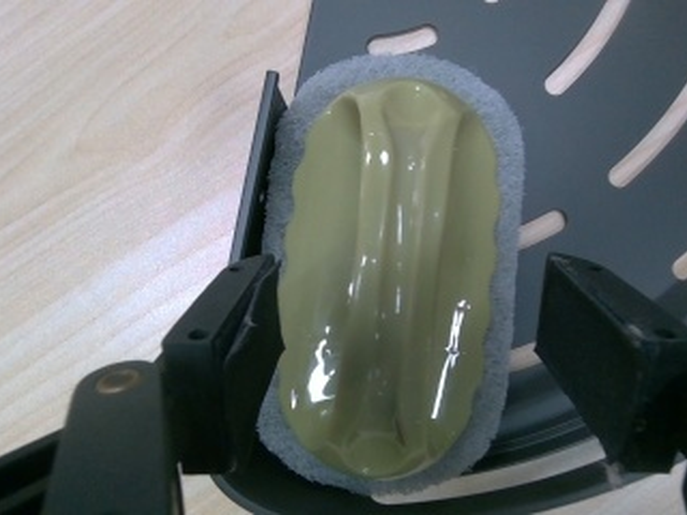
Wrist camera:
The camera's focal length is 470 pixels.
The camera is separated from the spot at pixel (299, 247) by 0.135m.
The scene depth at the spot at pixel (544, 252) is 0.163m.
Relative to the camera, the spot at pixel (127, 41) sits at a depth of 0.174m.
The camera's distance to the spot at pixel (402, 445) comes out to 0.123m.
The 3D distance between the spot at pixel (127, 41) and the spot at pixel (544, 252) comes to 0.170m.
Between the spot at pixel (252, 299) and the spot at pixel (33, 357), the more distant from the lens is the spot at pixel (33, 357).
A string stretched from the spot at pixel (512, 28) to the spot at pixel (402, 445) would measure 0.148m.
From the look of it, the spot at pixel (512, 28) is 0.167m from the camera.
